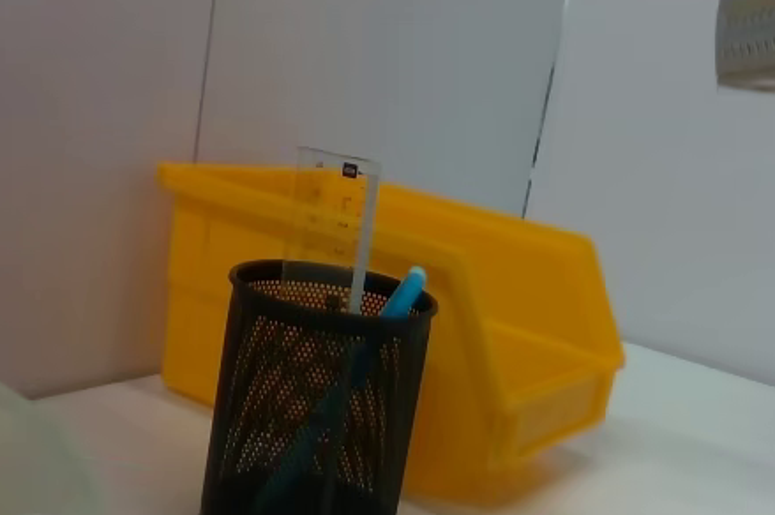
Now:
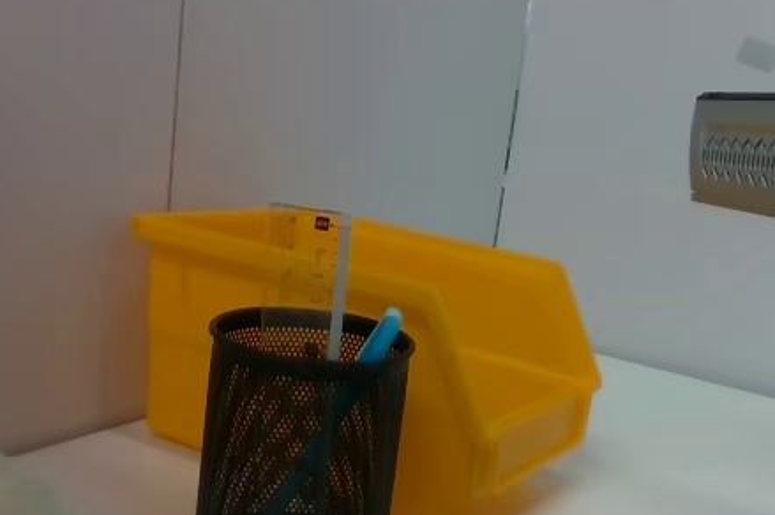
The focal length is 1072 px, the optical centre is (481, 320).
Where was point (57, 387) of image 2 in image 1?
[73, 334]
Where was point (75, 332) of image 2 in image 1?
[93, 280]
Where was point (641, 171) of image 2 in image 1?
[676, 156]
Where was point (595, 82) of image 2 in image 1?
[634, 62]
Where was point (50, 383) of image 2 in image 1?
[66, 330]
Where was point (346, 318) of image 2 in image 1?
[369, 276]
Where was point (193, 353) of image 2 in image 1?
[211, 308]
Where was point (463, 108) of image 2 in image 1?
[498, 81]
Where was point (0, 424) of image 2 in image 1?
[13, 368]
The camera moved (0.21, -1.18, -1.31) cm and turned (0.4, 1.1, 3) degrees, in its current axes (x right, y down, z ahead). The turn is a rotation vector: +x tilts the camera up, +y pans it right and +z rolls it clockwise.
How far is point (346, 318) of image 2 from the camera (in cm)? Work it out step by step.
Same point in image 1: (369, 276)
Lens distortion: small
Without the rotation = (369, 276) rotated by (-0.4, -1.1, -3) degrees = (346, 290)
Parallax in y = 290 − 318 = -28 px
Pixels from centre = 290 − 320 = -30 px
Depth = (focal length × move down − pixels from centre × move ahead) ÷ parallax = (1072 × (-1.18) − (-30) × (-1.31)) ÷ (-28) = (-1264.96 − 39.3) ÷ (-28) = -1304.26 ÷ (-28) = 46.6 cm
